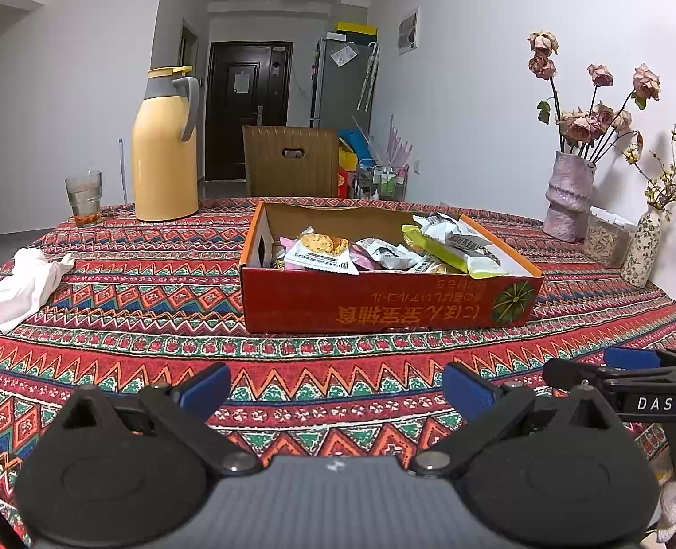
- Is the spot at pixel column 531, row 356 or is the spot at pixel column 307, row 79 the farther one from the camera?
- the spot at pixel column 307, row 79
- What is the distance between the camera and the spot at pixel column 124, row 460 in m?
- 0.049 m
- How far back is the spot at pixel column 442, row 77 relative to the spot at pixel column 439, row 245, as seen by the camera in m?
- 1.266 m
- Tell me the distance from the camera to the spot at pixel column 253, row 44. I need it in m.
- 3.813 m
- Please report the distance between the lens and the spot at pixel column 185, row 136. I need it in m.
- 0.539 m
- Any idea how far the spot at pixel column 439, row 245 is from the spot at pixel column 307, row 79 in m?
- 4.814 m
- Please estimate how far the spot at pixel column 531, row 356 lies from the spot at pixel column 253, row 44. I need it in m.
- 5.077 m
